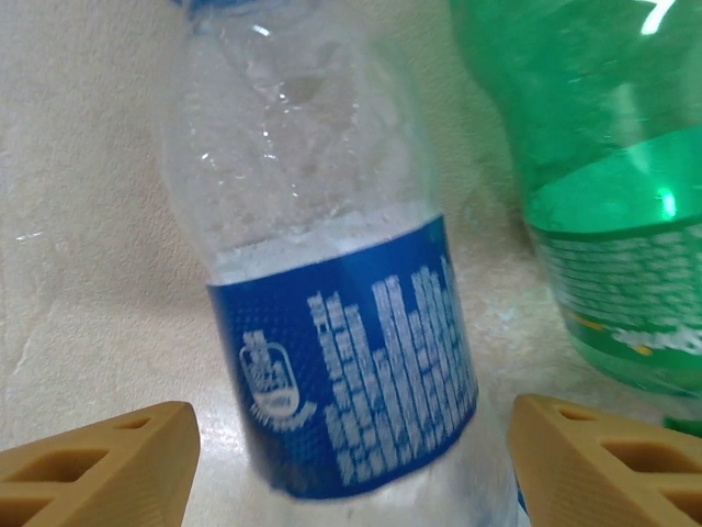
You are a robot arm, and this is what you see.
[request] If the image were flipped horizontally, which would be further left, the blue label at pixel (340,373) or the green plastic bottle at pixel (603,165)?
[reply] the green plastic bottle
[request] Which way should the camera pan to bring the green plastic bottle at pixel (603,165) to the middle of the frame: left or right?
[reply] right
